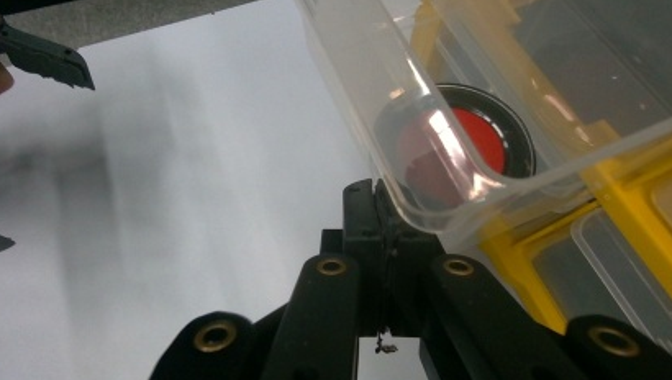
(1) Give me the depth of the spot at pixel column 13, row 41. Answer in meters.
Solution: 0.18 m
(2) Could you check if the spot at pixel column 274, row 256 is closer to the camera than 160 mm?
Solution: No
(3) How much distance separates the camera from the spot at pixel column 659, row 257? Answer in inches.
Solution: 5 in
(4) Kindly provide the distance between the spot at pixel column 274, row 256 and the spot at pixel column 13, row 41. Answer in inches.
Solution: 7 in
